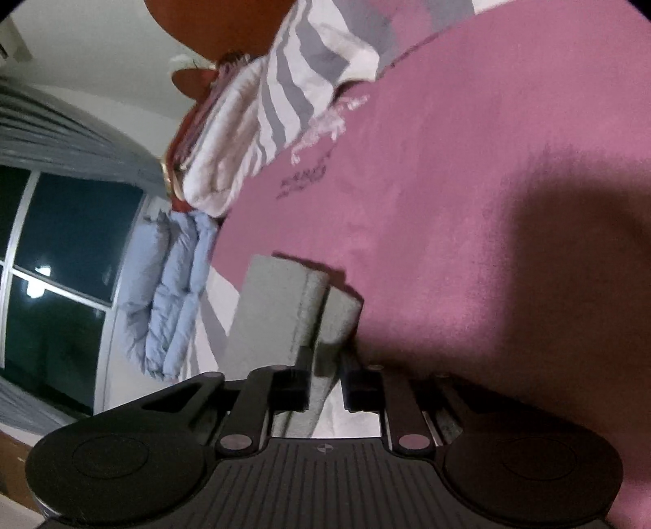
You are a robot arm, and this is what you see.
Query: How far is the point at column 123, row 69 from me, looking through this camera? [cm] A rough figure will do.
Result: 92 centimeters
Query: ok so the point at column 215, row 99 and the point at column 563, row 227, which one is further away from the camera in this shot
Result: the point at column 215, row 99
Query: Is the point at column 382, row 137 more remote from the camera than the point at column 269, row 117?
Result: no
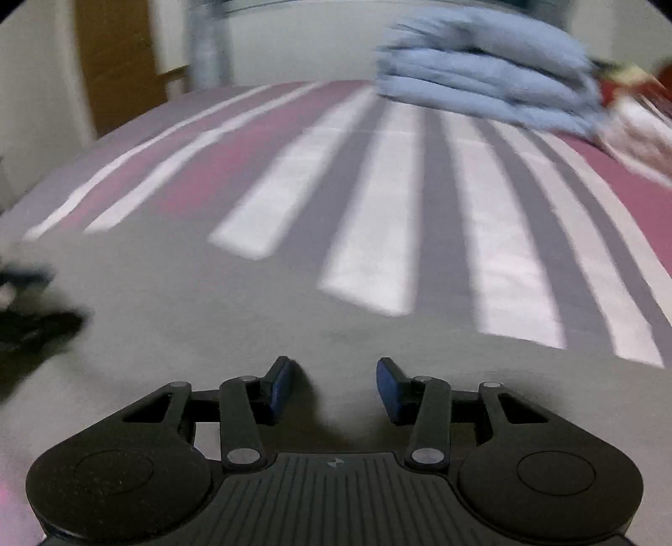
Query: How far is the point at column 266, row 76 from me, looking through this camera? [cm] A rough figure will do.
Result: 128 centimeters
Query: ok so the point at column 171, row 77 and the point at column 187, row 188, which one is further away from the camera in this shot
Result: the point at column 171, row 77
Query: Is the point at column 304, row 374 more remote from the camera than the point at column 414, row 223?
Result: no
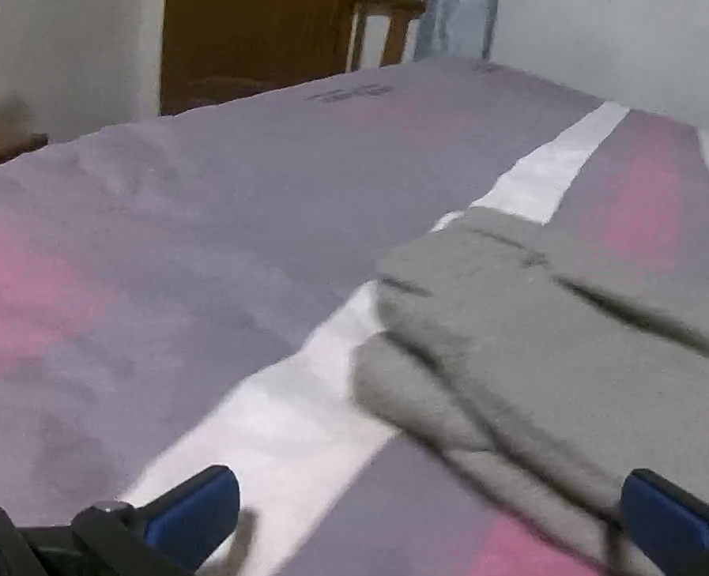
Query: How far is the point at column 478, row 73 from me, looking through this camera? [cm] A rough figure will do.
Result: 106 centimeters
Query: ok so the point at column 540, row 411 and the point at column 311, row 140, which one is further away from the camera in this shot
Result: the point at column 311, row 140
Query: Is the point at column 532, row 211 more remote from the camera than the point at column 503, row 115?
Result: no
